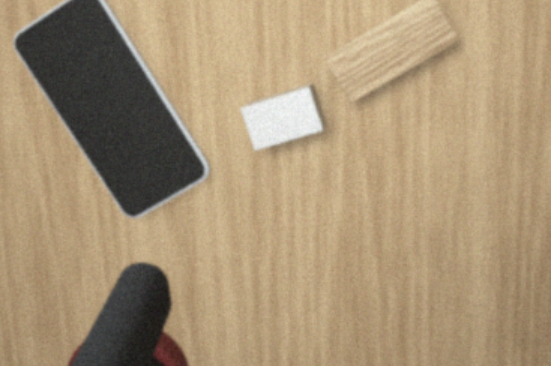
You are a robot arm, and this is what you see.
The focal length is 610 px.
Q1. Estimate the straight-line distance from the gripper tips to the phone. Answer in inches. Digits only.
A1. 14.2

Q2. With a tolerance of 2 inches, is the gripper pointed at the block at (284,116)?
A2. No

Q3. How big is the gap between the gripper tips and the block at (391,48)? Answer in inches. Digits only.
A3. 11.7

Q4. What is the depth gap between the gripper fingertips and the block at (284,116), along the approach direction only? Answer in inches. Digits only.
A4. 11.2

